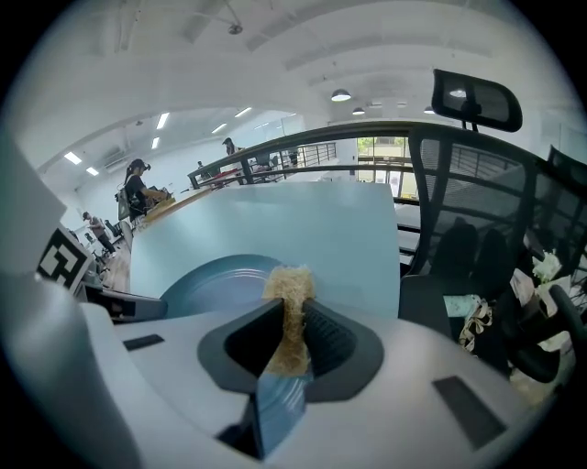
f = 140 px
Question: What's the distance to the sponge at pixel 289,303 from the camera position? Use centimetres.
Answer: It's roughly 10.0cm from the lens.

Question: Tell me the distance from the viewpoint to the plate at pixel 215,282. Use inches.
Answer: Around 8.1in.

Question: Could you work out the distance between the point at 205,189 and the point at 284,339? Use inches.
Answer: Straight line: 70.3in.

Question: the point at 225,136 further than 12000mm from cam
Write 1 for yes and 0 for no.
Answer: 0

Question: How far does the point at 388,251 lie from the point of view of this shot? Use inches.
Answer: 8.3in from the camera.

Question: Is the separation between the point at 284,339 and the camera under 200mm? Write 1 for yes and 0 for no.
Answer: 1

